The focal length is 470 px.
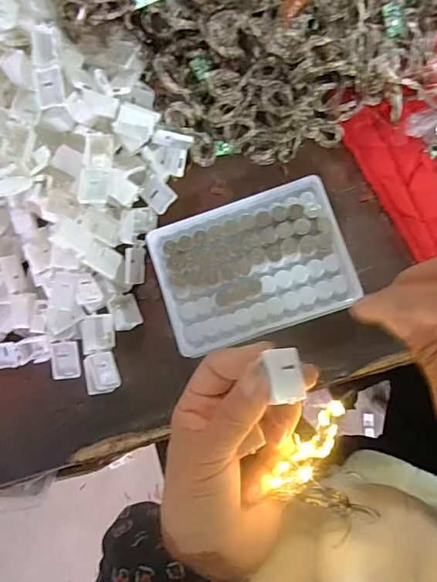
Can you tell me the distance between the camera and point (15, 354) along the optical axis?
35.9 centimetres

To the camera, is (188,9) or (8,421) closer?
(188,9)

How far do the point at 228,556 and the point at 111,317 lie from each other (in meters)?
0.176

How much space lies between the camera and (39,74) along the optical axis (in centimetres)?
32.3

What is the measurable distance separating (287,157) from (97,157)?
0.142 meters

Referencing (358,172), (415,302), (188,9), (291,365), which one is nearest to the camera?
(415,302)

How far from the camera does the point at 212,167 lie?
36.4cm

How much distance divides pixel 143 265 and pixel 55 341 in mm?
87

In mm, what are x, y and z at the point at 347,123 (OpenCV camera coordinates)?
(96, -124, 345)

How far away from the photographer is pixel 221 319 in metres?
0.326

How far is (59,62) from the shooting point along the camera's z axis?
323mm

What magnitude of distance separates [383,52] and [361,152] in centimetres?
6.5

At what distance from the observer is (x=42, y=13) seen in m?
0.325

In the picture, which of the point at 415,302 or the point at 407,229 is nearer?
the point at 415,302

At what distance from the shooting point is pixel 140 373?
351 millimetres

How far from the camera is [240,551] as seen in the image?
24.4cm

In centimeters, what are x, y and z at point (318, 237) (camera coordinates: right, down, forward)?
(6.9, -3.7, 32.2)

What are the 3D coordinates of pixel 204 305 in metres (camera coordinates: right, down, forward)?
(-0.010, 0.010, 0.330)

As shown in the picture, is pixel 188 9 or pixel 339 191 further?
pixel 339 191

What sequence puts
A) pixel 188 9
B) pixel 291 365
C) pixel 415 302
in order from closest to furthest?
pixel 415 302 < pixel 291 365 < pixel 188 9

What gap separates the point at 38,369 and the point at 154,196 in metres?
0.161

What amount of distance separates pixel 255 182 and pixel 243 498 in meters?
0.225

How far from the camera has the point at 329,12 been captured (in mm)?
315
